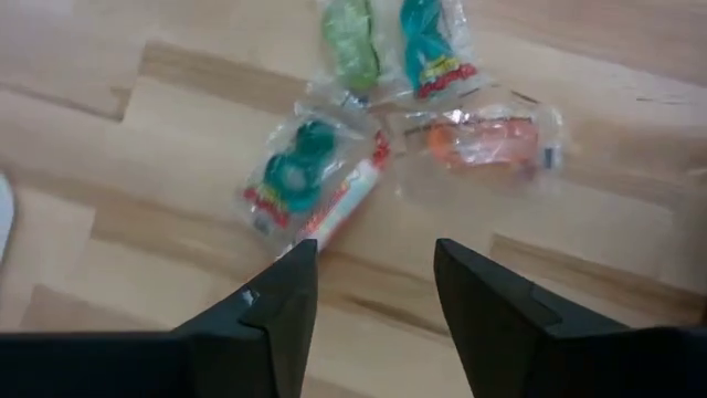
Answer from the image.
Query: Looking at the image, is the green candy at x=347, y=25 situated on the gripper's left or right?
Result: The answer is left.
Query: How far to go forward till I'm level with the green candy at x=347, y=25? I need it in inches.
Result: 3.5 in in the pointing direction.
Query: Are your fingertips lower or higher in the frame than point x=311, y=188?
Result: The fingertips are lower in the frame.
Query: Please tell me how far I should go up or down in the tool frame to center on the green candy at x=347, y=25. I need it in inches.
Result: Estimate: 2.8 in up.
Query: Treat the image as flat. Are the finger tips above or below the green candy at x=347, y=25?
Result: In the image, the finger tips are below the green candy at x=347, y=25.
